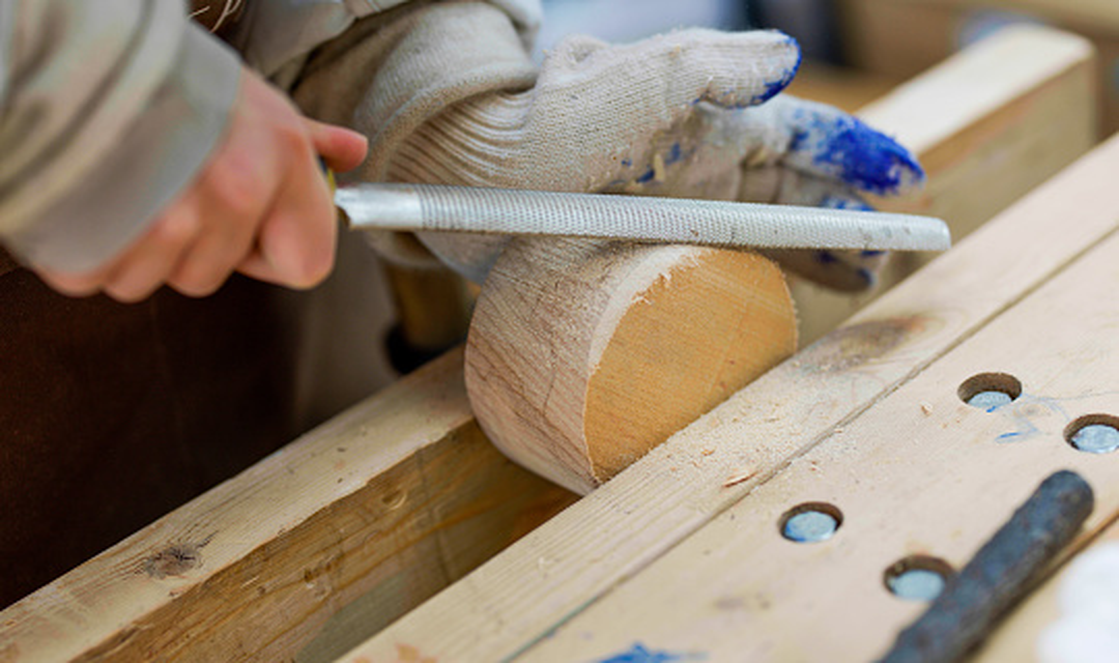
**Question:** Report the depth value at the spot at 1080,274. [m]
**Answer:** About 0.632m.

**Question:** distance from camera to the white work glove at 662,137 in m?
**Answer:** About 0.606m.

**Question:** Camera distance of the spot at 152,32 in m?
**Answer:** About 0.465m.

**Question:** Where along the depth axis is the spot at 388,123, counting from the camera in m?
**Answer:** About 0.603m.

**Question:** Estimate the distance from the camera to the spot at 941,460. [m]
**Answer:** About 0.539m.

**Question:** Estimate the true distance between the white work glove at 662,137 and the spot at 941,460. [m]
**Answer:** About 0.154m.

